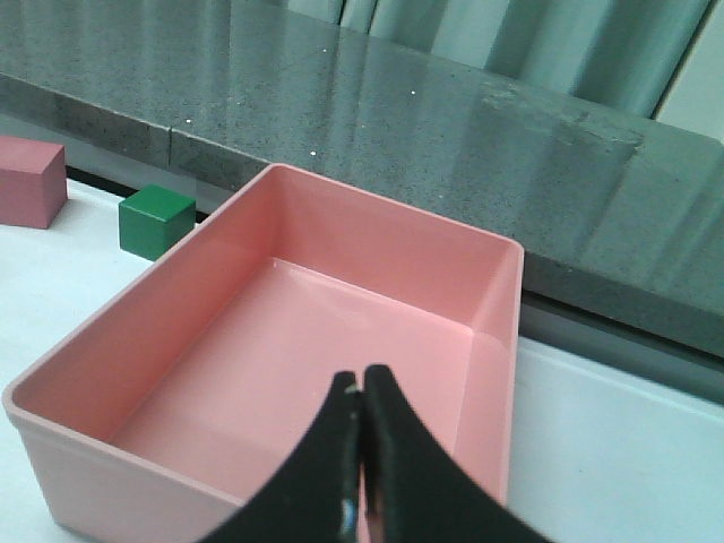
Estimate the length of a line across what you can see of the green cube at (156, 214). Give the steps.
Real size: about 6.6 cm
Edges: (141, 256), (166, 189)
Size in the image = sqrt((166 - 141)^2 + (256 - 189)^2) = 72 px
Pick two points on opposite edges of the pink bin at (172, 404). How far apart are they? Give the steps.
Real size: about 30.2 cm
Edges: (16, 380), (517, 317)
Size in the image = sqrt((517 - 16)^2 + (380 - 317)^2) = 505 px
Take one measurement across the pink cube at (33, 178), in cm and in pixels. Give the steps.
Real size: about 8.2 cm
Edges: (33, 140), (33, 226)
Size in the image = 226 - 140 = 86 px
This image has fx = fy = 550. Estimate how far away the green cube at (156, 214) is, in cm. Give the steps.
Distance from the camera = focal length * real size / size in the image = 550 * 6.6 / 72 = 50.4 cm
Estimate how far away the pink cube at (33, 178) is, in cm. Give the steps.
Distance from the camera = focal length * real size / size in the image = 550 * 8.2 / 86 = 52.4 cm
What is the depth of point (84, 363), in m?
0.304
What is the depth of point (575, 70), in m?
0.957
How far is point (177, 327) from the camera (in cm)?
39.6
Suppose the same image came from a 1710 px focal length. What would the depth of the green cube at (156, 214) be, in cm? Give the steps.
Distance from the camera = focal length * real size / size in the image = 1710 * 6.6 / 72 = 156.8 cm
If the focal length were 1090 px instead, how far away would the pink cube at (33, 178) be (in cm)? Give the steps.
Distance from the camera = focal length * real size / size in the image = 1090 * 8.2 / 86 = 103.9 cm
